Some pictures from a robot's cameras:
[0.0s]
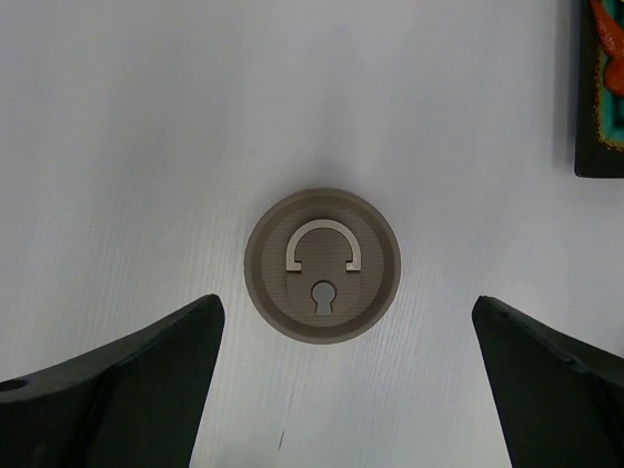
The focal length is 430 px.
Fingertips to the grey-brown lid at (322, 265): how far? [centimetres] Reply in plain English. Distance is 17.2 centimeters.
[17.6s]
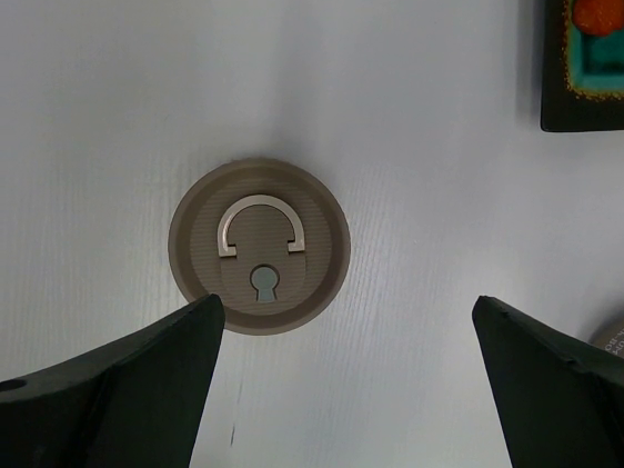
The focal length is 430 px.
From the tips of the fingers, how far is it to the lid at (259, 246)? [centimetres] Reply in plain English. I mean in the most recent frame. It measures 14.4 centimeters.
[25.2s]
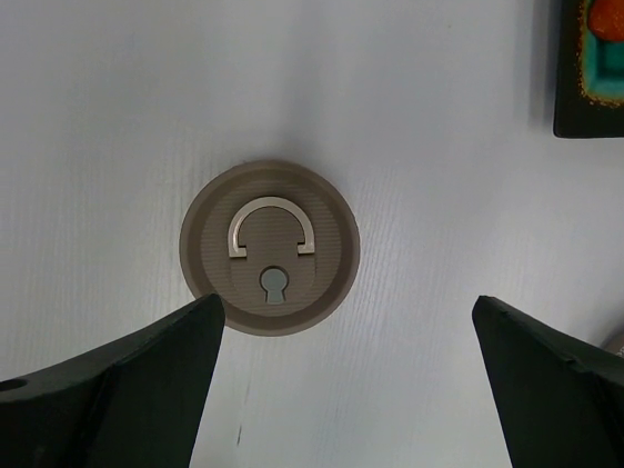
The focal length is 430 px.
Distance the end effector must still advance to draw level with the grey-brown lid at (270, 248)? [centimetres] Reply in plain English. Close to 10.0 centimeters.
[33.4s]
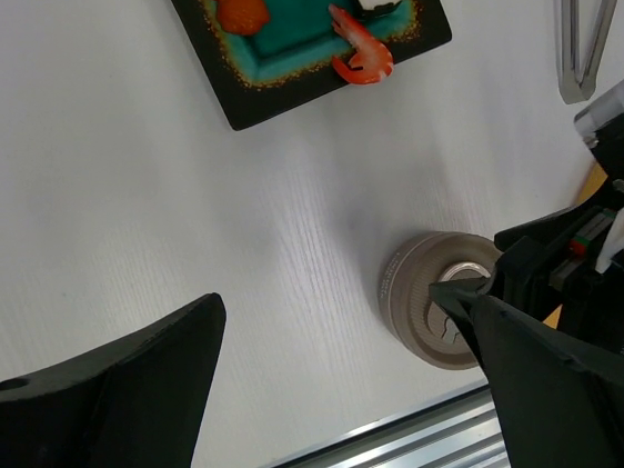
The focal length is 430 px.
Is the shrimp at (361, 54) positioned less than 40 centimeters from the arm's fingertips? yes
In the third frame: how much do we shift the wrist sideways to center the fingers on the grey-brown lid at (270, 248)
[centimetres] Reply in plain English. 5.4 centimeters to the left to line up with the grey-brown lid at (270, 248).
